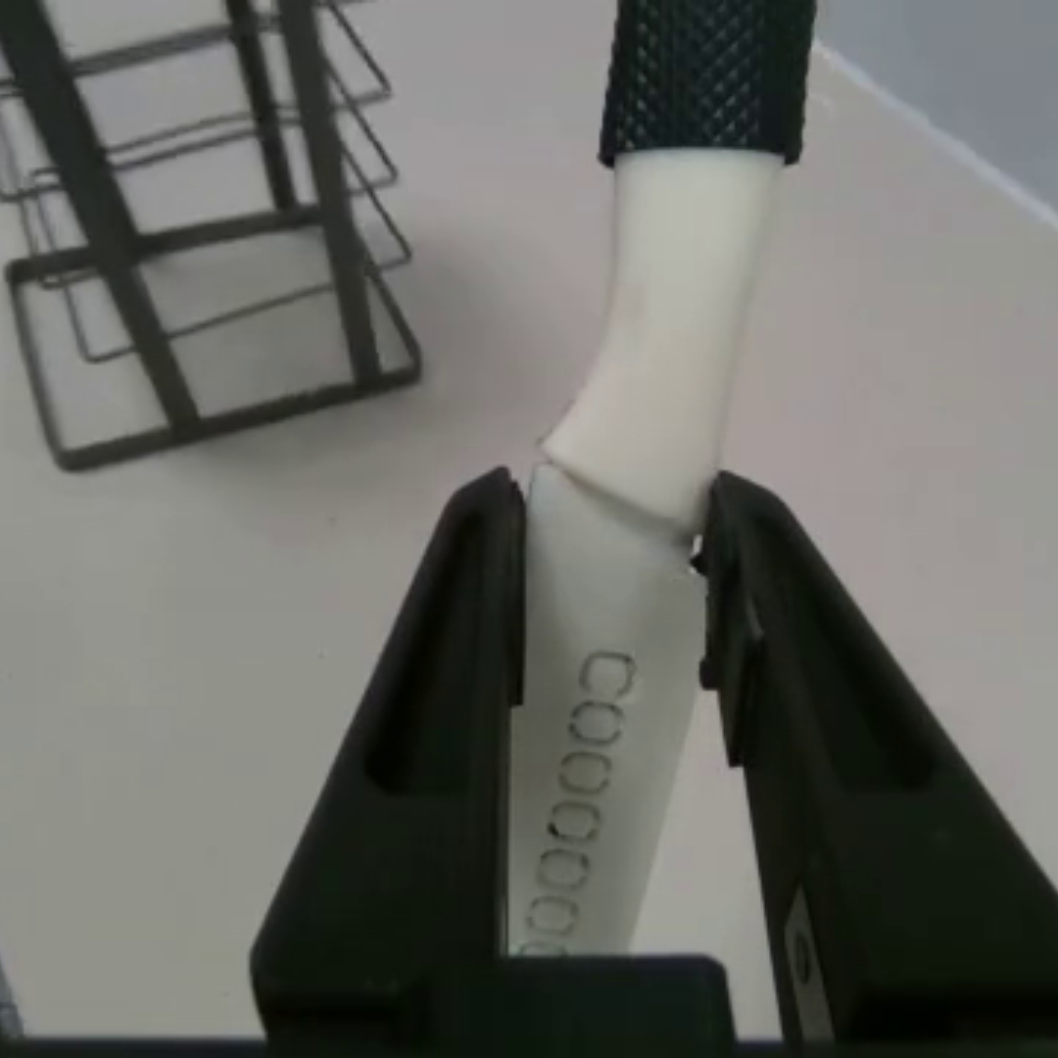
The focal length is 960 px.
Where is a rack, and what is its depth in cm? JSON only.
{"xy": [113, 260], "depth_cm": 30.3}
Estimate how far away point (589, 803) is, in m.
0.129
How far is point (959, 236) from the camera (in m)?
0.428
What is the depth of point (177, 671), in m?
0.302
